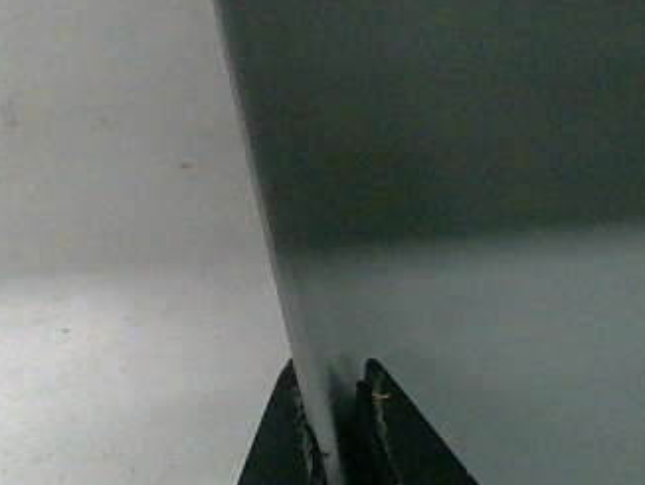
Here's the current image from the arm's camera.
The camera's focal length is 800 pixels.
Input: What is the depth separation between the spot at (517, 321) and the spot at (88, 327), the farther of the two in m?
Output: 0.081
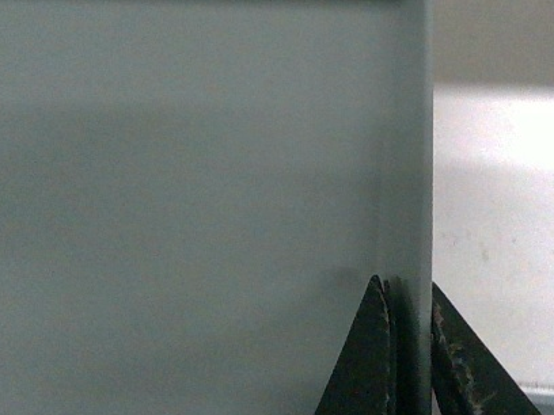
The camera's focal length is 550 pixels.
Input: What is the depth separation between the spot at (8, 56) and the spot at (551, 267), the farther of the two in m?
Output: 0.050
